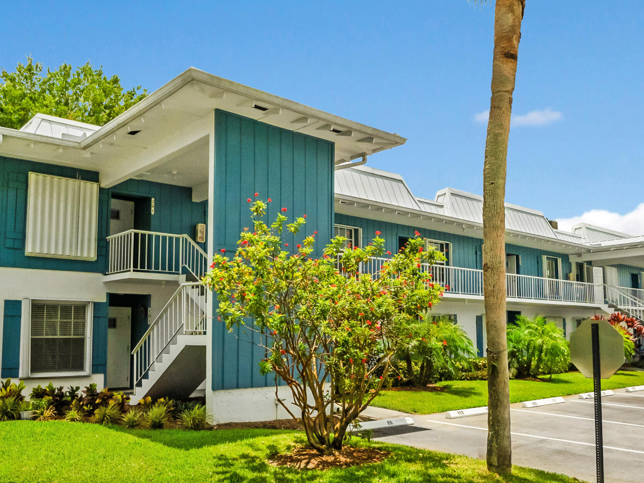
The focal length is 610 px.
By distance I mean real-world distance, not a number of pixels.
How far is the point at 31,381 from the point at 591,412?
505 inches

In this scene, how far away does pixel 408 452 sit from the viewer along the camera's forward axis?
8.90 m

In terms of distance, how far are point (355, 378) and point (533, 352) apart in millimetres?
13935

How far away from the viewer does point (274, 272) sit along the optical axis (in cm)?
847

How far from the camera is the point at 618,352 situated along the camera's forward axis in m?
6.56

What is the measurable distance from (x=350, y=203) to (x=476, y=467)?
11.8 meters

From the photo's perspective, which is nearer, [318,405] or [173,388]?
[318,405]

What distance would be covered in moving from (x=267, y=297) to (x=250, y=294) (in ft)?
1.03

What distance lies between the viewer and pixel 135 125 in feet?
40.1

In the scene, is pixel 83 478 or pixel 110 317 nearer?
pixel 83 478

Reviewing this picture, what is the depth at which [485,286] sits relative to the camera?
7769 millimetres

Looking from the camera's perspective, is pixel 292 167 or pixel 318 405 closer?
pixel 318 405

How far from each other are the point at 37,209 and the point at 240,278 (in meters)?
7.57

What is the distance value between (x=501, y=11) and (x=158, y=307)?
35.2ft

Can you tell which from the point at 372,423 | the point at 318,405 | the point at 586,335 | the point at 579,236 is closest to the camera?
the point at 586,335

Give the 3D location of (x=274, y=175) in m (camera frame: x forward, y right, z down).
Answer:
(12.43, -0.95, -1.33)

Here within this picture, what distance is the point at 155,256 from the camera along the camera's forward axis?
47.7ft

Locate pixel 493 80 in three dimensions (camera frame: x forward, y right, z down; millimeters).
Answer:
(8080, 2253, -2096)

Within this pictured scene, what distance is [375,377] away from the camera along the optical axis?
31.2 ft

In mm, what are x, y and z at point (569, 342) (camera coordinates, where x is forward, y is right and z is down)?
(6936, 2865, 1178)

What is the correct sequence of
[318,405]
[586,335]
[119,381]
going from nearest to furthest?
[586,335] < [318,405] < [119,381]

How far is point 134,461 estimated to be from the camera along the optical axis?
320 inches

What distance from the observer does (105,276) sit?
563 inches
